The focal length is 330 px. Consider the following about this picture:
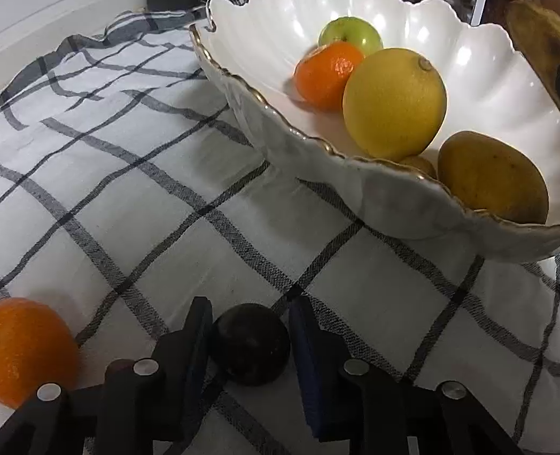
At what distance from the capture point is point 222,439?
98mm

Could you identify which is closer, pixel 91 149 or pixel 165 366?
pixel 165 366

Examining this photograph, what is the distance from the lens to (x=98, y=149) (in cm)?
18.2

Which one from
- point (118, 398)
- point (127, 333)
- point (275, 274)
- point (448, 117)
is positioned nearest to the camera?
point (118, 398)

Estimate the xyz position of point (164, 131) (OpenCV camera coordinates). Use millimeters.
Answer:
(-72, -61, 194)

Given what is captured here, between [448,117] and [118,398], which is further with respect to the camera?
[448,117]

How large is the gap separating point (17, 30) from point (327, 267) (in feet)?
1.362

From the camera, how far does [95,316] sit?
4.76 inches

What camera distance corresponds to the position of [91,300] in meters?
0.125

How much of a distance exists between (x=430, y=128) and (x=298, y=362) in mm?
117

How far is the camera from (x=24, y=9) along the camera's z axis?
0.232m

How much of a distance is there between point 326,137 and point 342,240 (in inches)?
2.67

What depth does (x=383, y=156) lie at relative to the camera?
156mm

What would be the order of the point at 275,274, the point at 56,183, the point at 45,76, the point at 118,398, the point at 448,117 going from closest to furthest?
the point at 118,398
the point at 275,274
the point at 56,183
the point at 448,117
the point at 45,76

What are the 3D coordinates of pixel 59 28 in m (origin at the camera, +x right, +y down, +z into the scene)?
(-0.262, -0.244, 0.276)

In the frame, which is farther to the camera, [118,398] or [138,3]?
[138,3]

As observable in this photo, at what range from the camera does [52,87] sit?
22.9 cm

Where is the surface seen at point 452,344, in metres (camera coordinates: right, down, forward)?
(0.076, 0.050, 0.123)

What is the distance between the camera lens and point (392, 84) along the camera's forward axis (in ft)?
0.420

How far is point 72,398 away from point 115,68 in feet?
0.935

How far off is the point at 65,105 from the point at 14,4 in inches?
7.90

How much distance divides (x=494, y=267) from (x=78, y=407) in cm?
18.5

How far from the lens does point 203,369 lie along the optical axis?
0.092 metres
